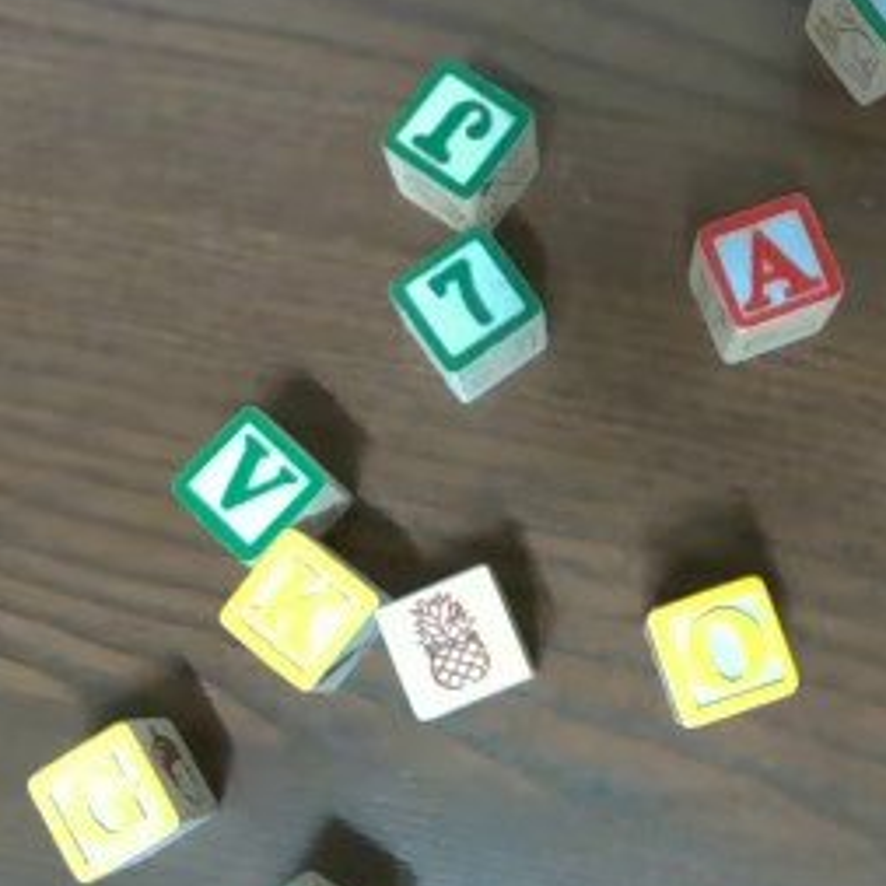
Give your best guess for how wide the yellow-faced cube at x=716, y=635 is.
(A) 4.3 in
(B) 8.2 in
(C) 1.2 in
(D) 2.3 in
(C) 1.2 in
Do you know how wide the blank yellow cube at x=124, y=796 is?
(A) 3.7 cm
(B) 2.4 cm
(A) 3.7 cm
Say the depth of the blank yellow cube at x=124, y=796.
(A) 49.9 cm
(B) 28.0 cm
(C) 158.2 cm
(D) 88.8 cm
(B) 28.0 cm
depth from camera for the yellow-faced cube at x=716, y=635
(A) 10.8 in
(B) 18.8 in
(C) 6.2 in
(A) 10.8 in
